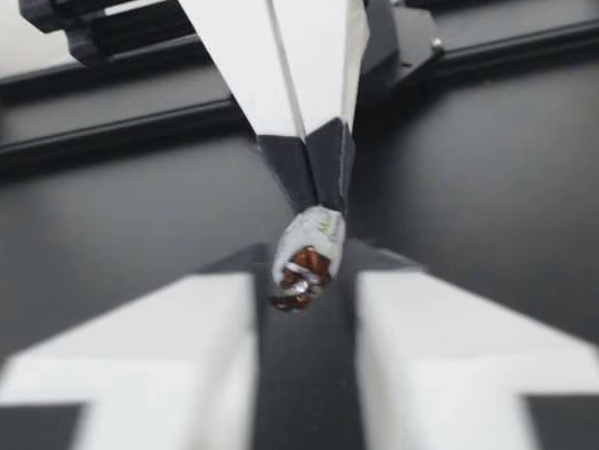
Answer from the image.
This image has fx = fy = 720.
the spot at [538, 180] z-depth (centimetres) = 50
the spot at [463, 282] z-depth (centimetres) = 44
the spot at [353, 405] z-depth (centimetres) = 39
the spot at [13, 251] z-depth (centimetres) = 58
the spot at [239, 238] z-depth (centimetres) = 53
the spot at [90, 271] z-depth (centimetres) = 54
